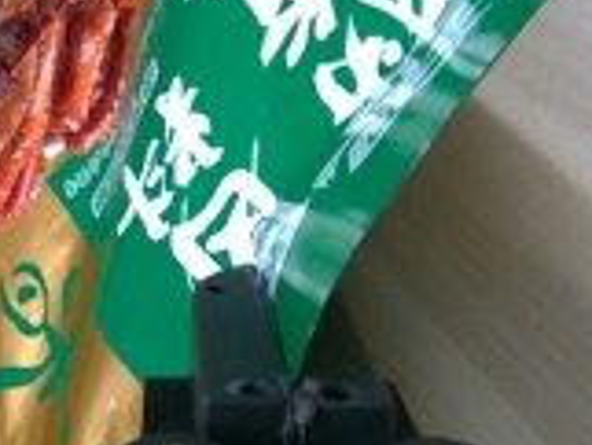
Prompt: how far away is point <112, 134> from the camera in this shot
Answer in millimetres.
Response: Point <112, 134> sits about 188 millimetres away.

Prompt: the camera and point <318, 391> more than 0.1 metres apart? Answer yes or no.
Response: no

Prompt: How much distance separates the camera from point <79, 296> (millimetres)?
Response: Around 175 millimetres.

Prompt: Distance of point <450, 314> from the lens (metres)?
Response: It's about 0.148 metres away.

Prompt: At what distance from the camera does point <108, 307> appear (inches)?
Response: Somewhere near 6.5 inches.

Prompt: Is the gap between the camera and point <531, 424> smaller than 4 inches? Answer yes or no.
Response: no

